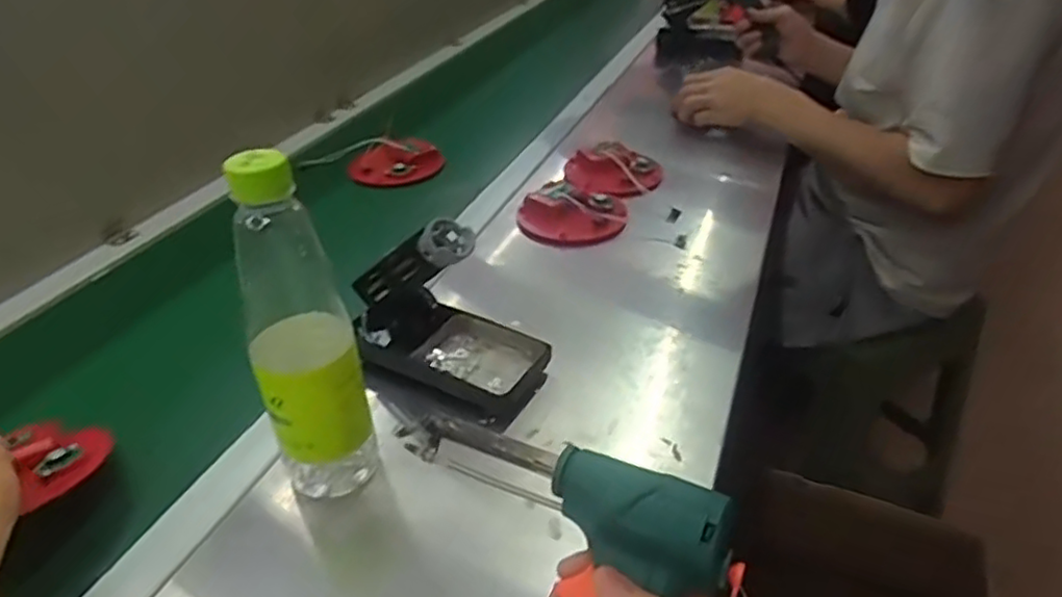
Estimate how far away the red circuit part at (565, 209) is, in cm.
78.5
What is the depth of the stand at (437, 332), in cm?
55.5
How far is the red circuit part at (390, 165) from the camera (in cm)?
92.1
